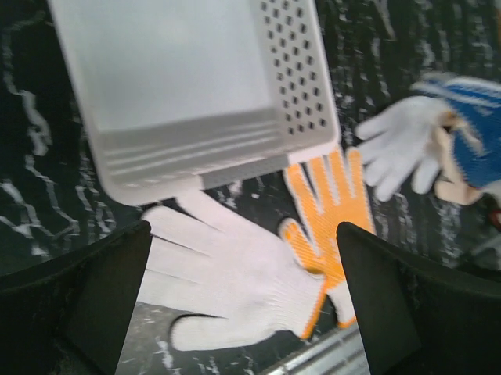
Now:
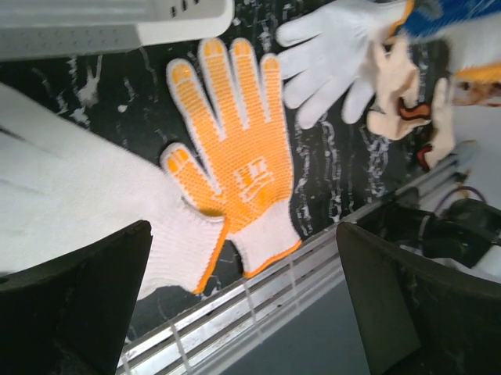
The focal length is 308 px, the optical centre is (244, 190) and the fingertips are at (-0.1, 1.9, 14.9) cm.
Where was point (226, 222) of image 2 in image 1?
[325, 279]
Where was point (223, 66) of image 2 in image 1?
[320, 160]
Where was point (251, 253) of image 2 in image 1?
[344, 306]
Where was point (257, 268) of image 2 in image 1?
[349, 319]
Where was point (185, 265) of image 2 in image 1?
[295, 313]
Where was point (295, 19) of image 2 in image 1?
[369, 119]
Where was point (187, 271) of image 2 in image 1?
[297, 319]
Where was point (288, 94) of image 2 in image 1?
[368, 175]
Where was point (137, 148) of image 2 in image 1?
[263, 223]
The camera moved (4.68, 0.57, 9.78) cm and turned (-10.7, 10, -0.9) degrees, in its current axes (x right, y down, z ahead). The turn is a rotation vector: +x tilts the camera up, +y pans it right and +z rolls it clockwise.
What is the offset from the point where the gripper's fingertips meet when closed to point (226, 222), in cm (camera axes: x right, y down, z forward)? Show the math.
Match in image 1: (325, 279)
Lens distortion: small
Without the rotation = (325, 279) rotated by (10.7, -10, 0.9) degrees = (267, 218)
Parallax in x = 267 - 226 = 41 px
Pixels from centre = 267 - 244 = 23 px
Depth = (focal length * move right - pixels from centre * move ahead) / parallax = (308 * 4.68 - 23 * 9.78) / 41 = (1441.44 - 224.94) / 41 = 1216.5 / 41 = 29.7 cm
Right of the camera = (x - centre x) * depth / focal length = (226 - 244) * 29.7 / 308 = -1.7 cm
Down from the camera = (y - centre y) * depth / focal length = (222 - 190) * 29.7 / 308 = 3.1 cm
From the fingertips = (right, down, depth) - fingertips = (-1.7, 3.1, 29.7) - (-0.1, 1.9, 14.9) = (-1.6, 1.2, 14.8) cm
If I closed now, would that point be between the fingertips? no
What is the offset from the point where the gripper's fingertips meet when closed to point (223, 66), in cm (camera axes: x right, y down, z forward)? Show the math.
Match in image 1: (320, 160)
Lens distortion: small
Without the rotation = (320, 160) rotated by (10.7, -10, 0.9) degrees = (267, 103)
Parallax in x = 267 - 223 = 44 px
Pixels from centre = 267 - 244 = 23 px
Depth = (focal length * move right - pixels from centre * move ahead) / parallax = (308 * 4.68 - 23 * 9.78) / 44 = (1441.44 - 224.94) / 44 = 1216.5 / 44 = 27.6 cm
Right of the camera = (x - centre x) * depth / focal length = (223 - 244) * 27.6 / 308 = -1.9 cm
Down from the camera = (y - centre y) * depth / focal length = (66 - 190) * 27.6 / 308 = -11.1 cm
From the fingertips = (right, down, depth) - fingertips = (-1.9, -11.1, 27.6) - (-0.1, 1.9, 14.9) = (-1.8, -13.0, 12.7) cm
If I closed now, would that point be between the fingertips? no
